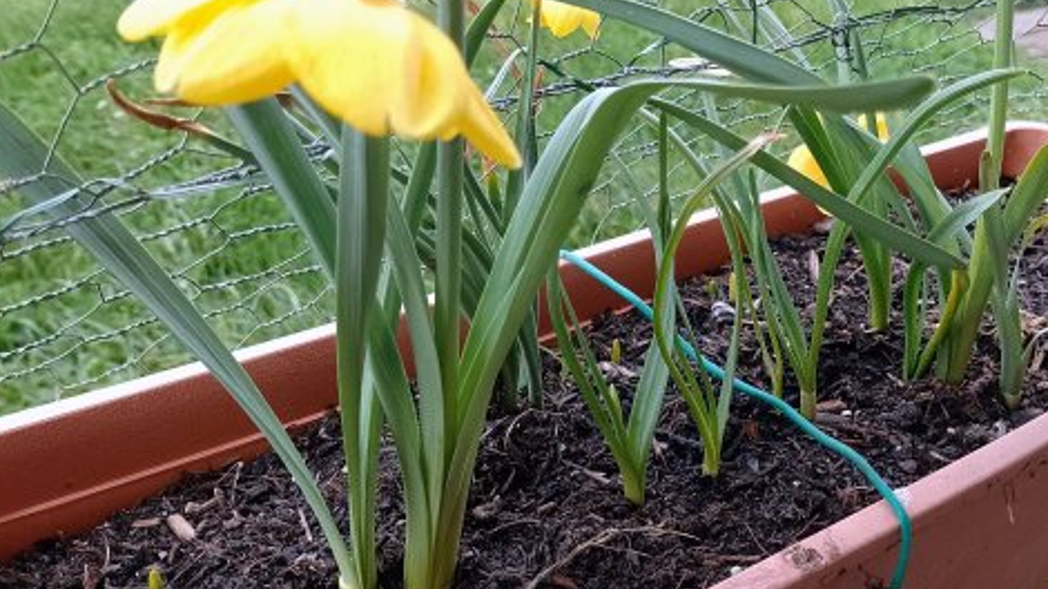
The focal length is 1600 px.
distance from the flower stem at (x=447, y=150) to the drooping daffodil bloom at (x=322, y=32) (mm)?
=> about 133mm
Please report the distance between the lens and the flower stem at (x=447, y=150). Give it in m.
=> about 0.489m
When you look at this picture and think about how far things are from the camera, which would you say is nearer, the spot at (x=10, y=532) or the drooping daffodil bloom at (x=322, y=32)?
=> the drooping daffodil bloom at (x=322, y=32)
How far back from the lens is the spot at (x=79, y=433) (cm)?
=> about 58.6cm
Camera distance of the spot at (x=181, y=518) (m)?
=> about 0.598m
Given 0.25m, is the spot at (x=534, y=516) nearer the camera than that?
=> no
